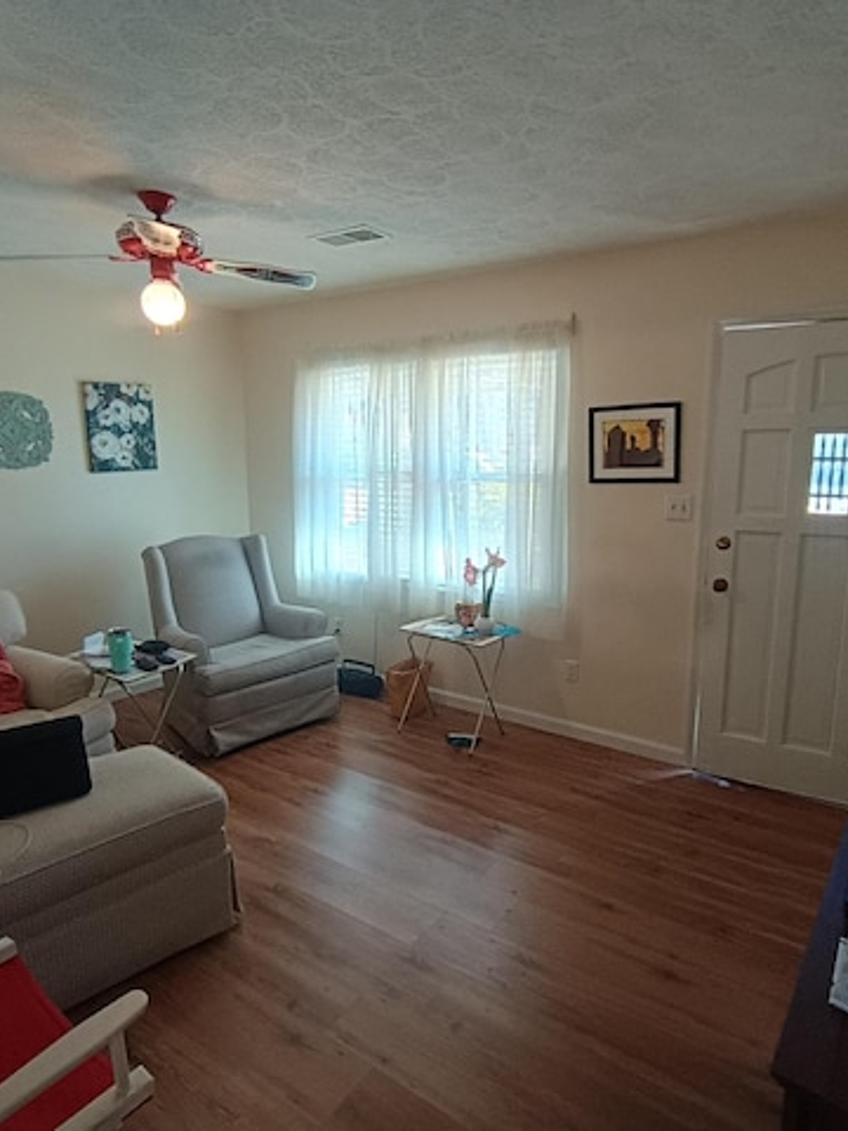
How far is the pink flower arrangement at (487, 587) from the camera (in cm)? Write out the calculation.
Opposite edges: (494, 549), (476, 616)
Real size ≈ 38.3 cm
Size in pixels = √((494 − 476)² + (616 − 549)²) = 69 px
Focal length ≈ 690 px
Depth = focal length × real size / size in pixels = 690 × 38.3 / 69 = 383.0 cm
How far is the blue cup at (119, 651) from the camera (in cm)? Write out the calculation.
Opposite edges: (117, 627), (124, 675)
Real size ≈ 21.4 cm
Size in pixels = √((124 − 117)² + (675 − 627)²) = 49 px
Depth = focal length × real size / size in pixels = 690 × 21.4 / 49 = 301.3 cm
